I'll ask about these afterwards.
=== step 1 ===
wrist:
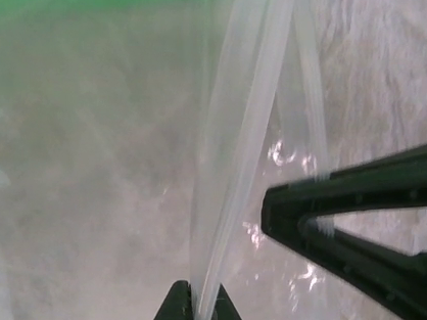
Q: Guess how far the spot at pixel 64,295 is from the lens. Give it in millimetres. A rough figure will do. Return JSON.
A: {"estimate_mm": 202}
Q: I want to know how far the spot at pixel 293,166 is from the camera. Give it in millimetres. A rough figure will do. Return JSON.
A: {"estimate_mm": 300}
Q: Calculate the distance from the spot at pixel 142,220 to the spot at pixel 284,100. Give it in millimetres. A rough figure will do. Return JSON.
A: {"estimate_mm": 146}
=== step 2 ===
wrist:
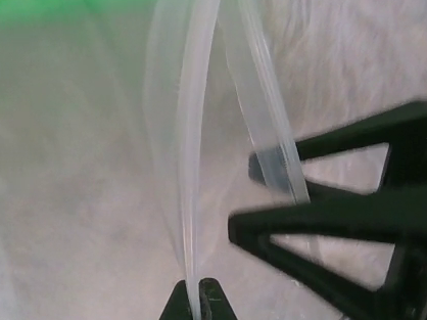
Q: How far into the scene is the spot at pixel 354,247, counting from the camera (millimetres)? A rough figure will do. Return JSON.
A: {"estimate_mm": 389}
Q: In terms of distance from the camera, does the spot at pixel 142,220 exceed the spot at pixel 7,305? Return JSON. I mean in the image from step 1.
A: {"estimate": true}
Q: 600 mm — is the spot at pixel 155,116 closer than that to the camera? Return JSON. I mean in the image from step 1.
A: {"estimate": true}
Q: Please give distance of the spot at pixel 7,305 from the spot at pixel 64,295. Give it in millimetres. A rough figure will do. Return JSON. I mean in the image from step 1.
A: {"estimate_mm": 27}
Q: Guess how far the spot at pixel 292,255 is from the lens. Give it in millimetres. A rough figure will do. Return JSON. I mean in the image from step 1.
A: {"estimate_mm": 287}
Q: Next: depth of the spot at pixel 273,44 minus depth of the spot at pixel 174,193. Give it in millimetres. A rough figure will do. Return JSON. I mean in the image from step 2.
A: {"estimate_mm": 86}
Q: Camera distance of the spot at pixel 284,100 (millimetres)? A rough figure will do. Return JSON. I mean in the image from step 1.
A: {"estimate_mm": 308}
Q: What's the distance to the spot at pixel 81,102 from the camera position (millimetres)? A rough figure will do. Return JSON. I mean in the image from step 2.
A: {"estimate_mm": 252}
